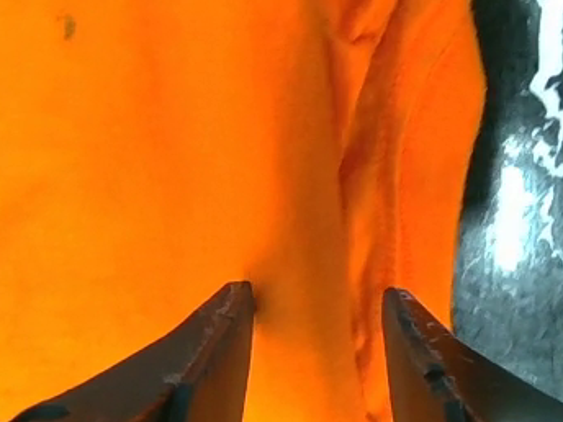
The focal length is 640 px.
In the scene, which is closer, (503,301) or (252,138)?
(252,138)

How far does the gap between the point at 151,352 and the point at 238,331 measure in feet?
0.103

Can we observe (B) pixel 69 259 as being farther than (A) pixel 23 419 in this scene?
Yes

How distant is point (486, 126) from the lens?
0.160m

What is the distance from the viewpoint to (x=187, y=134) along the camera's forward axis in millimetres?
144

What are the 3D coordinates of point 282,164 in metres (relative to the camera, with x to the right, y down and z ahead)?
(0.000, -0.010, 0.140)

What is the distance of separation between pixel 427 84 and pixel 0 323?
12.9 centimetres

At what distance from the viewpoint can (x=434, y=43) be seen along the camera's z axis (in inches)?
5.65

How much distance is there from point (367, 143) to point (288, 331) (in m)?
0.049

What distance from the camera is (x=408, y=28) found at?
142 millimetres

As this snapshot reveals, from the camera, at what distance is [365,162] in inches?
6.15

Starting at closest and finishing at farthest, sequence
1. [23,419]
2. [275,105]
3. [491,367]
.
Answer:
1. [23,419]
2. [491,367]
3. [275,105]

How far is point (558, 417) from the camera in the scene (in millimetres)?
74

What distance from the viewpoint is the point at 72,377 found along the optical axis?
0.594 ft

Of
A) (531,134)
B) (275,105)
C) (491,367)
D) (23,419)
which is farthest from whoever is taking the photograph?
(531,134)

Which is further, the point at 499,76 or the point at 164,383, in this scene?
the point at 499,76

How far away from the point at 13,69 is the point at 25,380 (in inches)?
3.43

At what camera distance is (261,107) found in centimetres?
13.6

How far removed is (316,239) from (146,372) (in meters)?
0.063

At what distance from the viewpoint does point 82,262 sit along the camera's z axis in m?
0.166

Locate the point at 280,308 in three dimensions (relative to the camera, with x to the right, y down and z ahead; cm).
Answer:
(0.0, 2.3, 15.3)

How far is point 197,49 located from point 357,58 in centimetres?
3.5

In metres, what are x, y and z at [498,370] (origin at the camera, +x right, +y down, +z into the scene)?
(0.033, 0.024, 0.094)
